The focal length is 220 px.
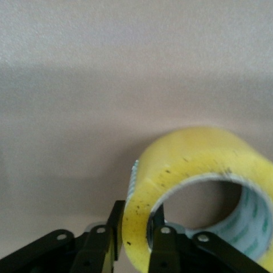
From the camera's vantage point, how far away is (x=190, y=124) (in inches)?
6.24

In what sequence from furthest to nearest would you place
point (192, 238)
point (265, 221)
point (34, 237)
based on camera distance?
point (34, 237), point (265, 221), point (192, 238)

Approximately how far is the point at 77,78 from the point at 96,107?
0.92 inches

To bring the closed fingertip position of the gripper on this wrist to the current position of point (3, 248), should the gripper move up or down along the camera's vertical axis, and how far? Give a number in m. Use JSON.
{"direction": "down", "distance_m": 0.035}

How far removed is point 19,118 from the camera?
166 mm

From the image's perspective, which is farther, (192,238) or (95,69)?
(95,69)

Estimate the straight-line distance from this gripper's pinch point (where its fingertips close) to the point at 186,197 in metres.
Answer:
0.043

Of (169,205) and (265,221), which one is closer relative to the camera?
(265,221)

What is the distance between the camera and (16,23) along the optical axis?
0.147 metres

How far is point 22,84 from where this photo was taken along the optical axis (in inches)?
6.23

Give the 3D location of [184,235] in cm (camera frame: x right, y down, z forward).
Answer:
(2.7, 5.6, 12.1)

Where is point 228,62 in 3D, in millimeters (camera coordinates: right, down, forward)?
(62, -50, 145)

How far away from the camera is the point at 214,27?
0.139 metres

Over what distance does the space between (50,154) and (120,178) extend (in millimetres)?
56

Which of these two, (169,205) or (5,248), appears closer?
(169,205)

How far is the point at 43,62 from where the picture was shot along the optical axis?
153 mm

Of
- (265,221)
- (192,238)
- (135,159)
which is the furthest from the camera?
(135,159)

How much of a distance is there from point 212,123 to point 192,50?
2.07 inches

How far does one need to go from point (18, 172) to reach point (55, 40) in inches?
4.07

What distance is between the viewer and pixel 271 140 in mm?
158

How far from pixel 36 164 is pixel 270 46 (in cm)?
18.8

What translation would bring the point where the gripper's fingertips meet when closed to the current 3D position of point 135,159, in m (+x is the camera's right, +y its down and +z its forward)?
(-0.002, -0.046, 0.005)

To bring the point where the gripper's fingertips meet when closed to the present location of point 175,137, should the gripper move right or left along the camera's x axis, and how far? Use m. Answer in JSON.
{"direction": "right", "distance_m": 0.025}

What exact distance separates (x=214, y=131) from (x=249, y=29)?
0.070 metres

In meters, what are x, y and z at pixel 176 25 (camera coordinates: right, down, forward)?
(0.026, -0.072, 0.141)

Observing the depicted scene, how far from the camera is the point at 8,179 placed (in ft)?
0.593

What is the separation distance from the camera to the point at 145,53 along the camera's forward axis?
0.481ft
